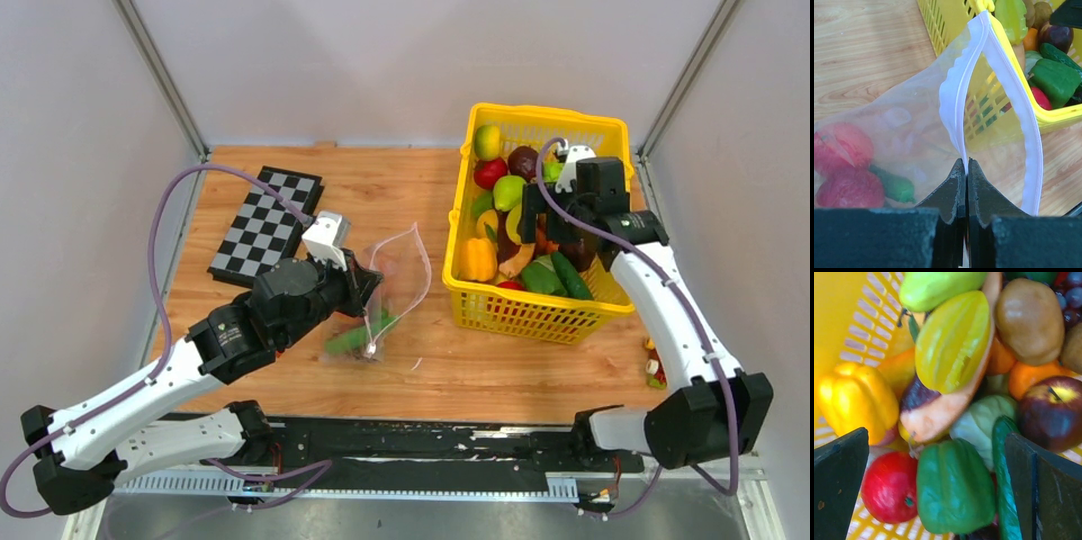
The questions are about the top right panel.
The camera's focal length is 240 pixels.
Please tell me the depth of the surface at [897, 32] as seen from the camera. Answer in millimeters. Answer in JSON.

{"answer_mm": 509}

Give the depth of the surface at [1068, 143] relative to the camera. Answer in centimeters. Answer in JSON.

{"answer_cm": 53.1}

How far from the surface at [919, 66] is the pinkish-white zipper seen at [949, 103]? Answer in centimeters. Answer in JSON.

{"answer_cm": 38.4}

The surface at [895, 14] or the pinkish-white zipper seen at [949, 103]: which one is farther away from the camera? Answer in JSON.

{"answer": "surface at [895, 14]"}

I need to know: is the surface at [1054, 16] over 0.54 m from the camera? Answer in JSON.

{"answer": false}

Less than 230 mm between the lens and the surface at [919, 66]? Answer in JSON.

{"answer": false}

